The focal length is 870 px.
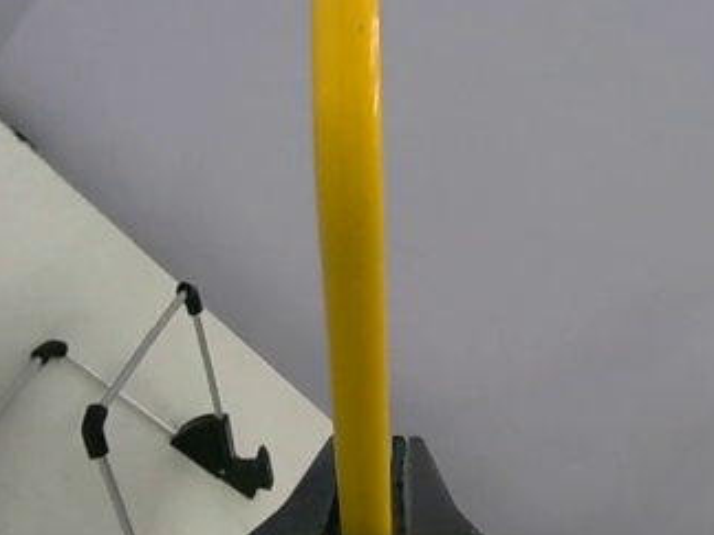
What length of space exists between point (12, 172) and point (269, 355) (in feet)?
0.853

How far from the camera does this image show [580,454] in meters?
0.770

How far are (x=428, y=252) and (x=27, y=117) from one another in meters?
0.353

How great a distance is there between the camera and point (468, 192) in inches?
27.81

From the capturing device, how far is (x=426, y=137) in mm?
697

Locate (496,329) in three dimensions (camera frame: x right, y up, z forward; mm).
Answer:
(121, -54, 743)

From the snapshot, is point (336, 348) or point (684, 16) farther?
point (684, 16)

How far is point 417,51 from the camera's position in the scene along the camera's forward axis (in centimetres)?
67.7

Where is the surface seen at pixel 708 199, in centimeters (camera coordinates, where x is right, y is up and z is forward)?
(27.6, 5.3, 67.0)

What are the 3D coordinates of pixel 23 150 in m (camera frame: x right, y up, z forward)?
(-0.263, 0.091, 0.715)

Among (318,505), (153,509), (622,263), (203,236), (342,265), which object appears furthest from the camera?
(203,236)

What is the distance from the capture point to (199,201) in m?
0.752

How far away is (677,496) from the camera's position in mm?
767

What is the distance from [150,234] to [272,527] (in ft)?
2.275

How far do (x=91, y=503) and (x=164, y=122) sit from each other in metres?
0.340

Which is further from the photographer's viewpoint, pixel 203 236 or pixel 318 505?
pixel 203 236

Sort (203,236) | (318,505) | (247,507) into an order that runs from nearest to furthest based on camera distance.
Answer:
1. (318,505)
2. (247,507)
3. (203,236)

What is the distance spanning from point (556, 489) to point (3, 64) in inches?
23.79

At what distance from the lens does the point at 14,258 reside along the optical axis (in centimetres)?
61.7

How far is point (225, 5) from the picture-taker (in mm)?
692

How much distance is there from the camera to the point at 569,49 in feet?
2.147

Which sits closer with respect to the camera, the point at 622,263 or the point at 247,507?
the point at 247,507

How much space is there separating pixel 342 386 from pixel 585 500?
2.494 feet
